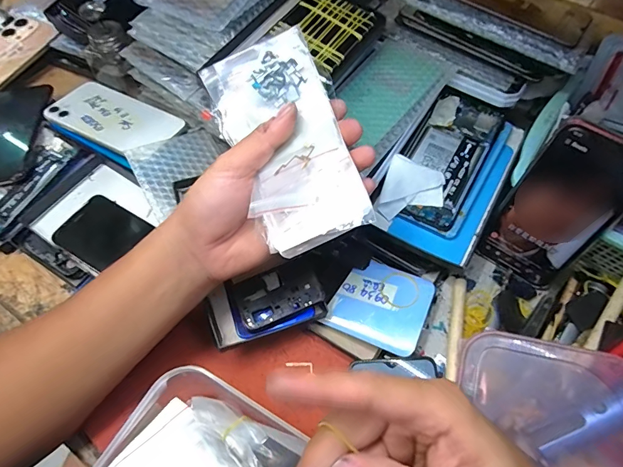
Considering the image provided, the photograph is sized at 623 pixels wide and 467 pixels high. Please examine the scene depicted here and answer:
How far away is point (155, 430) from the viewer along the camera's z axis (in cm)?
27.8

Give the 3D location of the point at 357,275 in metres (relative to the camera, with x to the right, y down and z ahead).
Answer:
(0.043, 0.039, 0.372)

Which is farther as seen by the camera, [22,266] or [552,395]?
[22,266]

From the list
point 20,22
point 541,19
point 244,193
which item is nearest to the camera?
point 244,193

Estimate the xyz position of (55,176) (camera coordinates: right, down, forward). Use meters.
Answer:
(-0.281, -0.063, 0.437)

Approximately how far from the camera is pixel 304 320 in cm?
34.4

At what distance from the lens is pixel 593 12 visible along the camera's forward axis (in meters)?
0.376

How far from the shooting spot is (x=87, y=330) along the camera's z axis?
0.284 meters

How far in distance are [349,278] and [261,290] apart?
0.271 feet

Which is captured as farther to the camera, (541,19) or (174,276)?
(541,19)

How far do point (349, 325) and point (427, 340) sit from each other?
7.3 cm

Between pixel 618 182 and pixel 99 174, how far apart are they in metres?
0.481

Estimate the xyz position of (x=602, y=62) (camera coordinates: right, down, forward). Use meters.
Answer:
(0.286, -0.168, 0.391)

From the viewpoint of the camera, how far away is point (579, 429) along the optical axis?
0.292m

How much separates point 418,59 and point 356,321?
27.3 centimetres

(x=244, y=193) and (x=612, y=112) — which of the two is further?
(x=612, y=112)

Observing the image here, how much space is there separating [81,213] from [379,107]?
1.032 ft

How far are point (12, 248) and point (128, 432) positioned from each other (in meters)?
0.256

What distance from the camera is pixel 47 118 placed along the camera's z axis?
43.9cm

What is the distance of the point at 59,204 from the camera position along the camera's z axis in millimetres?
416

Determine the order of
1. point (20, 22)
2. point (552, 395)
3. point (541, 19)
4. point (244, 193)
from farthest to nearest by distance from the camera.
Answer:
1. point (20, 22)
2. point (541, 19)
3. point (552, 395)
4. point (244, 193)

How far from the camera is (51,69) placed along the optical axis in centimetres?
53.8

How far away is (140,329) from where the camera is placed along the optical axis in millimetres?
291
